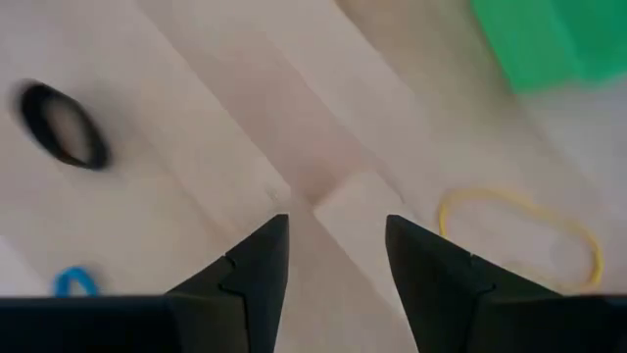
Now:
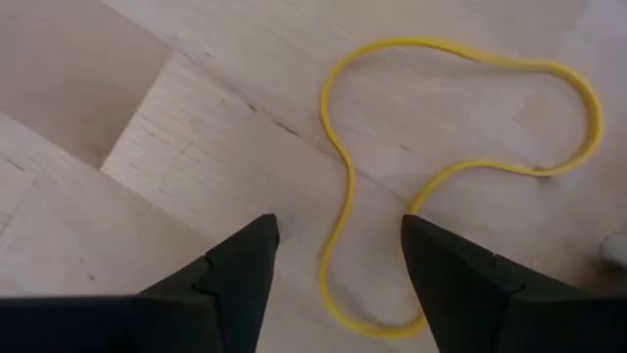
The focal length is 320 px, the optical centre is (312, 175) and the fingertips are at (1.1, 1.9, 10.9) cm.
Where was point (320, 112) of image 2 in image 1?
[439, 214]
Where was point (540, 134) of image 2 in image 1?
[562, 262]
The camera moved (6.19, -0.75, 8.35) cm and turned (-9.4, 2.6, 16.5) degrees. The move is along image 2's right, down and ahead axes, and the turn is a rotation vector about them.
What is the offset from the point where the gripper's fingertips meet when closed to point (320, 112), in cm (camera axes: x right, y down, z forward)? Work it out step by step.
Same point in image 1: (439, 214)
Lens distortion: small
Corrected for the turn = (439, 214) rotated by (9.4, -2.6, -16.5) degrees = (421, 127)
Parallax in x = 421 - 320 = 101 px
Pixels from centre = 421 - 312 = 109 px
Depth = (focal length * move right - pixels from centre * move ahead) / parallax = (320 * 6.19 - 109 * 8.35) / 101 = (1980.8 - 910.15) / 101 = 1070.65 / 101 = 10.6 cm
Right of the camera = (x - centre x) * depth / focal length = (320 - 312) * 10.6 / 320 = 0.3 cm
Down from the camera = (y - centre y) * depth / focal length = (112 - 175) * 10.6 / 320 = -2.1 cm
From the fingertips = (right, down, depth) - fingertips = (0.3, -2.1, 10.6) - (1.1, 1.9, 10.9) = (-0.8, -4.0, -0.3) cm
Is that point where the fingertips would close? no
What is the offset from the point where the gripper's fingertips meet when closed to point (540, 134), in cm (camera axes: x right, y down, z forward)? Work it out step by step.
Same point in image 1: (562, 262)
Lens distortion: small
Corrected for the turn = (562, 262) rotated by (9.4, -2.6, -16.5) degrees = (543, 138)
Parallax in y = 138 - 134 = 4 px, too small to triangulate
Depth: about 11.3 cm
Right of the camera = (x - centre x) * depth / focal length = (540 - 312) * 11.3 / 320 = 8.1 cm
Down from the camera = (y - centre y) * depth / focal length = (134 - 175) * 11.3 / 320 = -1.4 cm
From the fingertips = (right, down, depth) - fingertips = (8.1, -1.4, 11.3) - (1.1, 1.9, 10.9) = (7.0, -3.3, 0.4) cm
Is that point where the fingertips would close? no
